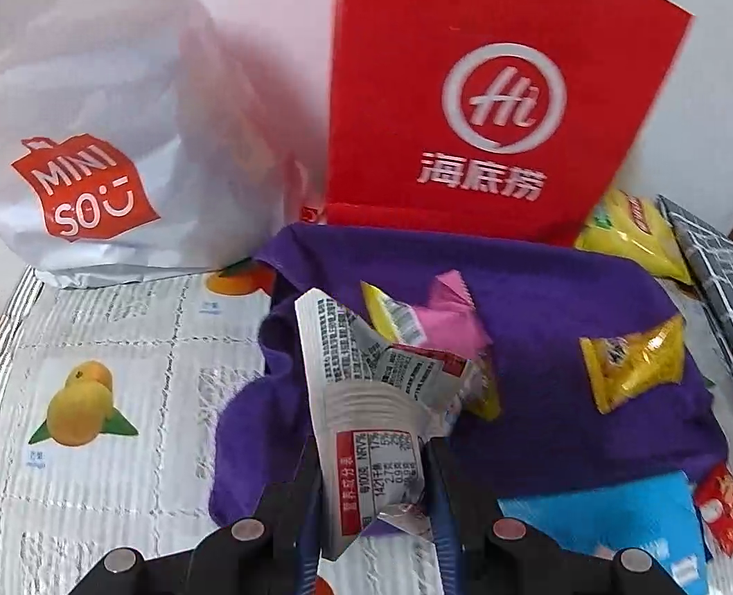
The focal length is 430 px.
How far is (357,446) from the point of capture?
0.10 metres

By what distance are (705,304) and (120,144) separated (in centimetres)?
56.6

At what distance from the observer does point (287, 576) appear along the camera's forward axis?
6.4cm

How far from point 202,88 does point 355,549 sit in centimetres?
28.1

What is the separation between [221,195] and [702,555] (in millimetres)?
382

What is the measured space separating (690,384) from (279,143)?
1.259 feet

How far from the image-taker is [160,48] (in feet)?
0.59

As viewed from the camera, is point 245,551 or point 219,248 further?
point 219,248

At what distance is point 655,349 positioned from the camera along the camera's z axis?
26.3cm

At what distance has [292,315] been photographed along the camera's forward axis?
265 millimetres

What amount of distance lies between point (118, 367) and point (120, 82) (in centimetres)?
18.9

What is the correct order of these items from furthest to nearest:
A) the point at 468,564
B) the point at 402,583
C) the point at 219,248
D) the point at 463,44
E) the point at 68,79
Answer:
1. the point at 219,248
2. the point at 463,44
3. the point at 402,583
4. the point at 68,79
5. the point at 468,564

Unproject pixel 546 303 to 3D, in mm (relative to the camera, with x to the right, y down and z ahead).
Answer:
(155, 3, 345)

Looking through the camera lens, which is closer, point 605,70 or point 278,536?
point 278,536

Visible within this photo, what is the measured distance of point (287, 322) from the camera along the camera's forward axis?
0.841ft

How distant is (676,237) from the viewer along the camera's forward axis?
16.02 inches

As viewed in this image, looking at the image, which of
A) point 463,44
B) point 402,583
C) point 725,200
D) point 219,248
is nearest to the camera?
point 402,583

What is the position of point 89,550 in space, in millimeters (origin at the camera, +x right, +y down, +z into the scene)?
(-166, 143, 178)

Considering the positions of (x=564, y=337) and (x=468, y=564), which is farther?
(x=564, y=337)

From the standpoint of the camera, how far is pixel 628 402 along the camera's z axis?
28.1cm

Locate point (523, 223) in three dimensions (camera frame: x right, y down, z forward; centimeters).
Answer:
(13.0, -6.4, 33.6)

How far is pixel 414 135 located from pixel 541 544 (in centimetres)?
26.7

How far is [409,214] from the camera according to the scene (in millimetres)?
333
